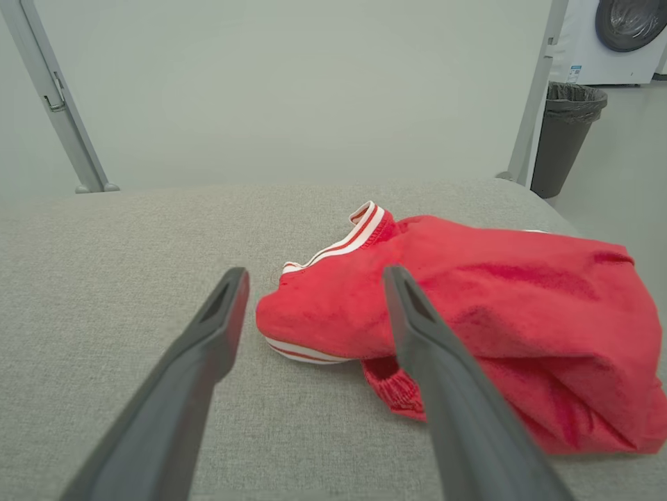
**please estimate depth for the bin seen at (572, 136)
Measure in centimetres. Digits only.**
90.8

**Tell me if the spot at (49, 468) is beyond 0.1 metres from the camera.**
Yes.

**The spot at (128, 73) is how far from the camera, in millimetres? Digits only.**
623

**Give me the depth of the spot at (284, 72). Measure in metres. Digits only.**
0.618

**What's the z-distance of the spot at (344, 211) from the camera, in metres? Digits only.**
0.384

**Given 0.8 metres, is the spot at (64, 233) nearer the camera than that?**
Yes.

